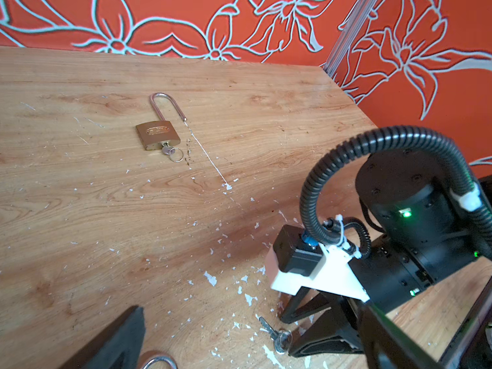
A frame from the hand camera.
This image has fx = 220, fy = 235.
In the wrist cam view, is the thin metal key up or down from where the gripper points, and by how much? Give it in cm. Answer: For the arm to point straight at the thin metal key, its up/down shift in the gripper's own frame is 17.9 cm down.
how much further forward from the gripper tips to the thin metal key
Give it in cm. Answer: Projected onto the approach axis, the distance from the fingertips to the thin metal key comes to 10.3 cm.
Would moving the gripper 20 cm in its pointing direction leave it still before the padlock located at (158, 135)? Answer: yes
The thin metal key left of the gripper? Answer: no
If you want to line up with the padlock located at (158, 135), is it a left or a right move? Answer: The side of the gripper that the padlock located at (158, 135) is on is the left.
